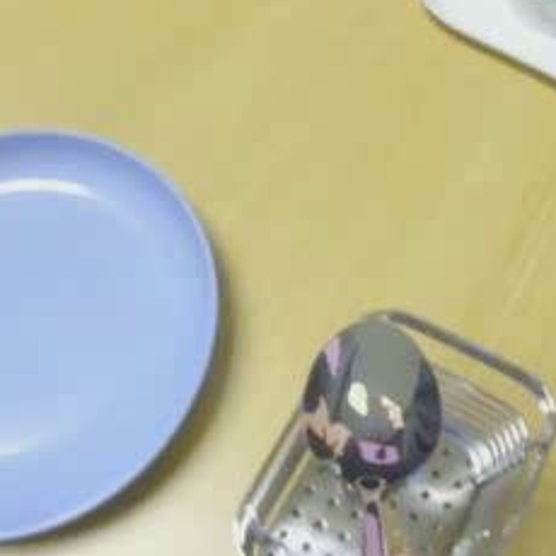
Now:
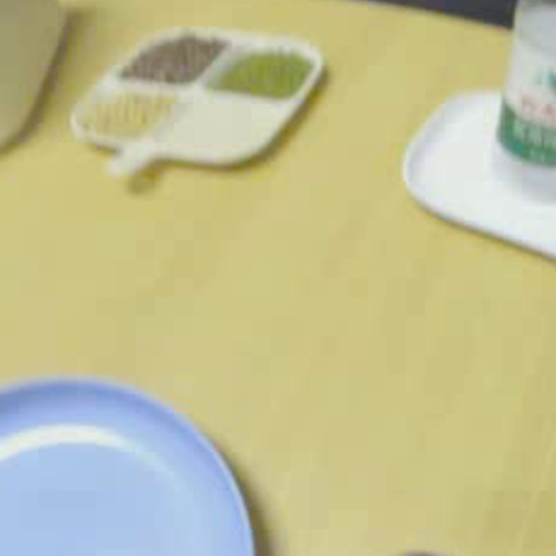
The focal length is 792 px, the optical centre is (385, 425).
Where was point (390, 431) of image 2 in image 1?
[372, 220]
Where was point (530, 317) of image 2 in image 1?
[529, 136]
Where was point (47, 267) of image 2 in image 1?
[44, 40]
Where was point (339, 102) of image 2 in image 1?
out of view
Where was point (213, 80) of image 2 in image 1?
out of view
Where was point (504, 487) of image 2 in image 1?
[480, 289]
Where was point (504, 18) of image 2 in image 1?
out of view
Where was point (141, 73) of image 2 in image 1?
out of view
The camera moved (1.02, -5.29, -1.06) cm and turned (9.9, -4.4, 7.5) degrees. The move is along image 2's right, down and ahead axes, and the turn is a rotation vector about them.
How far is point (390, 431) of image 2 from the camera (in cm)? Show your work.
In image 1: (372, 220)
Lens distortion: too large to triangulate
Estimated depth ≈ 40.7 cm
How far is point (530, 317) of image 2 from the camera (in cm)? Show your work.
In image 1: (529, 136)
Lens distortion: too large to triangulate
Estimated depth ≈ 44.0 cm
